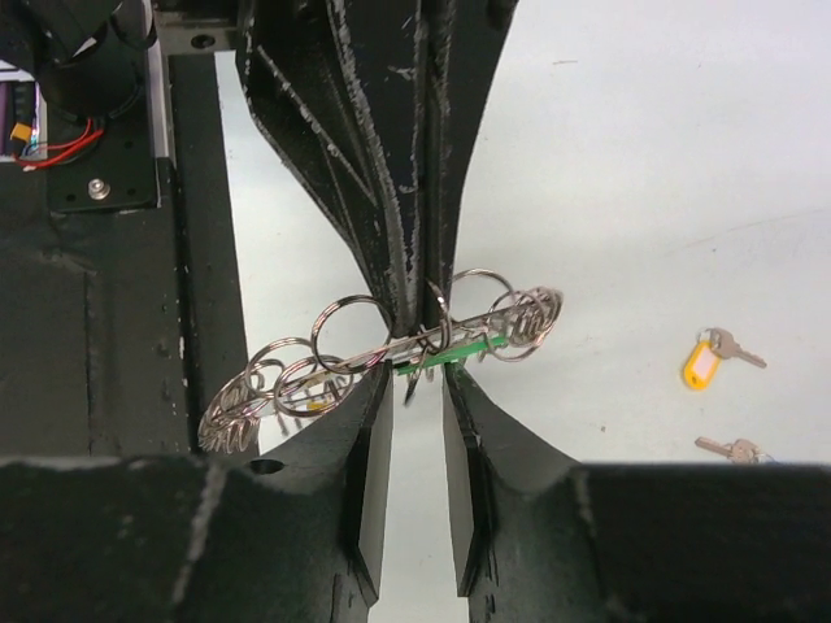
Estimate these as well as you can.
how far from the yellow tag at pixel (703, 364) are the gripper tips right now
0.343 m
